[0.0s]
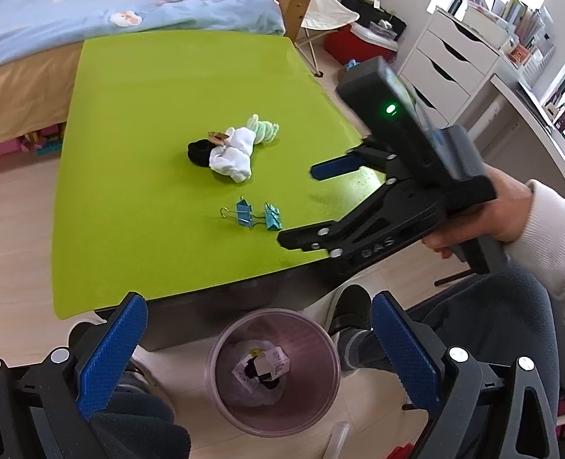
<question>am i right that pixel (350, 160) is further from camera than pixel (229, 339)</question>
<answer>No.</answer>
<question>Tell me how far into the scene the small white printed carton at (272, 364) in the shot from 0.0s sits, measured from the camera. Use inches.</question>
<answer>Roughly 20.7 inches.</answer>
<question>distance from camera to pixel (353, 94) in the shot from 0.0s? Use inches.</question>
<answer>Roughly 5.2 inches.</answer>
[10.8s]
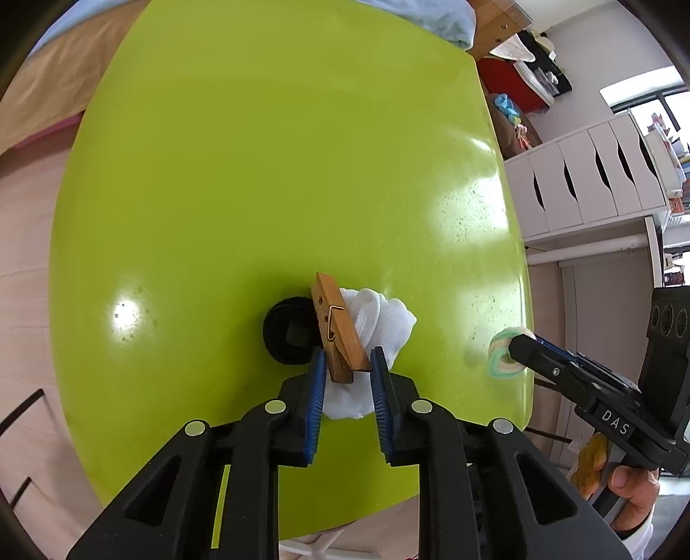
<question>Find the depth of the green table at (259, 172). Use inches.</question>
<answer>Roughly 5.7 inches.</answer>
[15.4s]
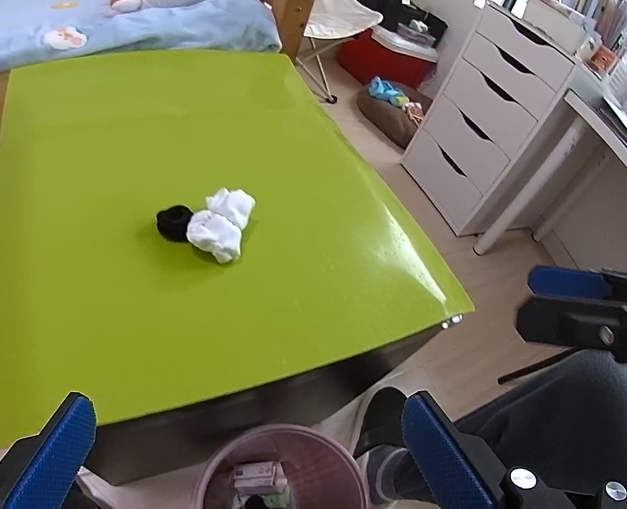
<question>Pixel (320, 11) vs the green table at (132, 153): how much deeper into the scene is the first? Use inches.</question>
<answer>Roughly 38.1 inches.</answer>
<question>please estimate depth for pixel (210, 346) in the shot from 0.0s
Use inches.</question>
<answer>Roughly 21.7 inches.</answer>
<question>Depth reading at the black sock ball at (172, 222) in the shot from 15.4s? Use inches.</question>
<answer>Roughly 12.1 inches.</answer>
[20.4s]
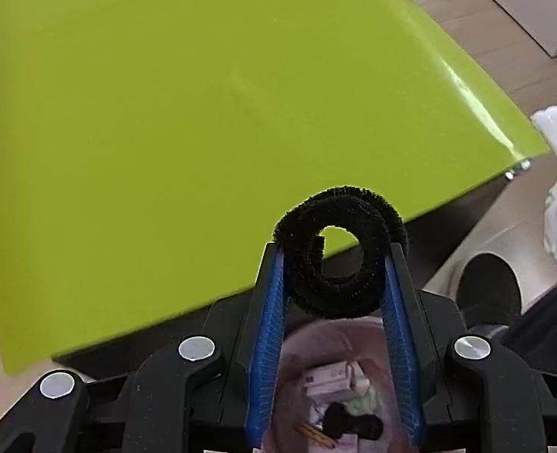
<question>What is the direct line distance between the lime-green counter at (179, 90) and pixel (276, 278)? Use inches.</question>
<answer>Roughly 11.8 inches.</answer>
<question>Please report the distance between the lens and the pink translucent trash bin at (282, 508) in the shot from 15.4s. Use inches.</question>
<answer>Roughly 19.9 inches.</answer>
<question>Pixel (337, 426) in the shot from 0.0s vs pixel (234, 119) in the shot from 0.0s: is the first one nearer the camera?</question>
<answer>No.</answer>
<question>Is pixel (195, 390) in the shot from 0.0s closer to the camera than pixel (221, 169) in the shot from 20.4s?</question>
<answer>No.</answer>
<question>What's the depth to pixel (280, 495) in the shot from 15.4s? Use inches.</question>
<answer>Roughly 20.4 inches.</answer>
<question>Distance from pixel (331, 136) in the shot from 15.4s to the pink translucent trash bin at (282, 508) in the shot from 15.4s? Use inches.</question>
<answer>Roughly 22.4 inches.</answer>
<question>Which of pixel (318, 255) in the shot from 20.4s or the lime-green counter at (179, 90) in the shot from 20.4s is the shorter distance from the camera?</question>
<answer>Pixel (318, 255) in the shot from 20.4s.</answer>
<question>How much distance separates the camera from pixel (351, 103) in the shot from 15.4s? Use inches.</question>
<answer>Roughly 61.1 inches.</answer>
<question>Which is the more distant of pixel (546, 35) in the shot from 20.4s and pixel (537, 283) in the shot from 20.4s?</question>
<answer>Pixel (546, 35) in the shot from 20.4s.</answer>
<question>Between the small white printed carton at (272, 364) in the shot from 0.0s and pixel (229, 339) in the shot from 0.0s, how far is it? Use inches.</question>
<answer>Roughly 4.2 inches.</answer>
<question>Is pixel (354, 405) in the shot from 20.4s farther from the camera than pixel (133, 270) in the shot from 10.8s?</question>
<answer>Yes.</answer>
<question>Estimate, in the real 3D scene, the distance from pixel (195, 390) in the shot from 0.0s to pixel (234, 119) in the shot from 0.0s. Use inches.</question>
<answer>Roughly 20.6 inches.</answer>
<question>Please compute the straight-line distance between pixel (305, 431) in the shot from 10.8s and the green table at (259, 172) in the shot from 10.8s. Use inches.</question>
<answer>Roughly 5.6 inches.</answer>
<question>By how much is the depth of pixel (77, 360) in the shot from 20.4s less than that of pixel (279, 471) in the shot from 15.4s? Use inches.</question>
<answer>9.0 inches.</answer>
